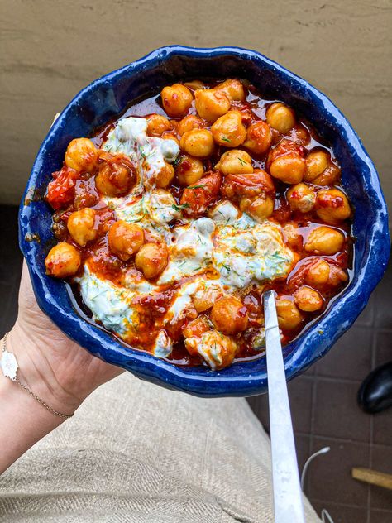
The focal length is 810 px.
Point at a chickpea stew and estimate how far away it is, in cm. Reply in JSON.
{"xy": [202, 223], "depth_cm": 34.1}
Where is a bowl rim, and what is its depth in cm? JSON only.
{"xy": [205, 376], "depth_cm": 33.2}
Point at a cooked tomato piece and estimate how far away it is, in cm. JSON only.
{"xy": [248, 184], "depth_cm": 34.0}
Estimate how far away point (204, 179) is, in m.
0.347
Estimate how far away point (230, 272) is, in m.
0.338
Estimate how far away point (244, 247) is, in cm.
33.9
